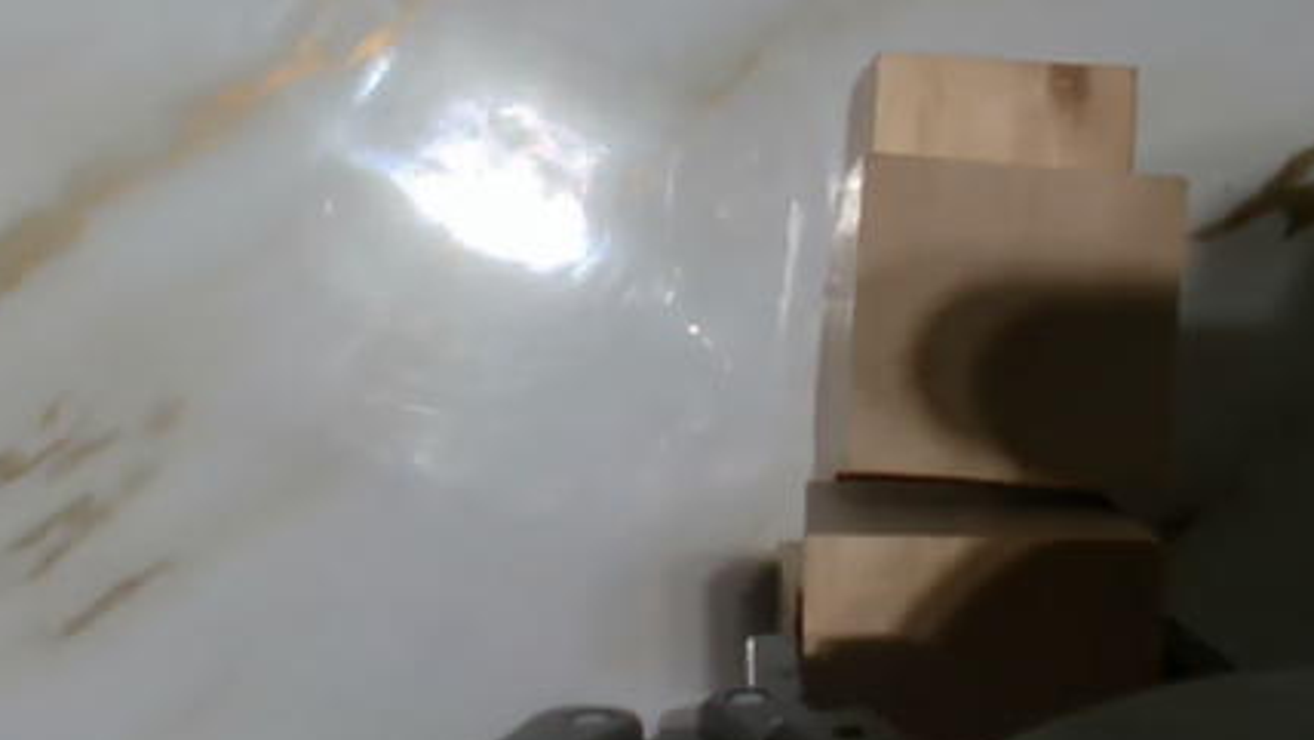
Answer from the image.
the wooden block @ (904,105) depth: 25.3 centimeters
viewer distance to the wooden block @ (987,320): 20.6 centimeters
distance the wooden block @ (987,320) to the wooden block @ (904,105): 6.2 centimeters
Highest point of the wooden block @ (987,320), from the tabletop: 10.3 centimeters
